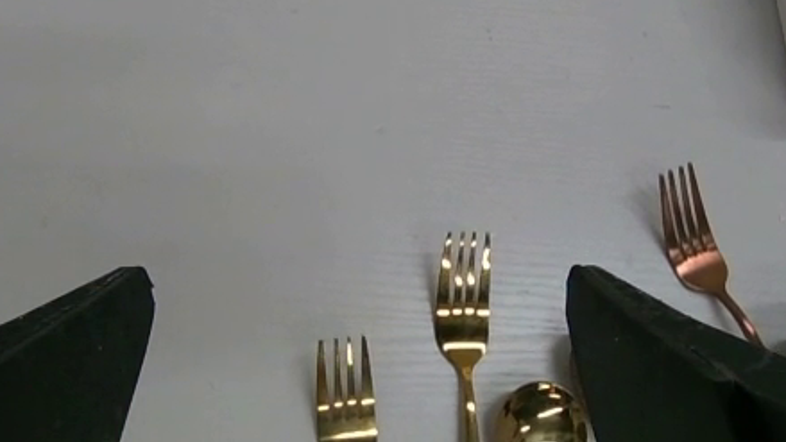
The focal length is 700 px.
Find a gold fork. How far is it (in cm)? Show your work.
Pixel: (692, 249)
Edges: (676, 273), (723, 255)
Apparent size = √((723 - 676)² + (273 - 255)²) = 50 px
Actual size ≈ 2.5 cm
Distance from the camera = focal length × actual size / apparent size = 700 × 2.5 / 50 = 35.0 cm
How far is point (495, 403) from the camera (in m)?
0.298
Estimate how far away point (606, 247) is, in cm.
33.1
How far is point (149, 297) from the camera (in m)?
0.155
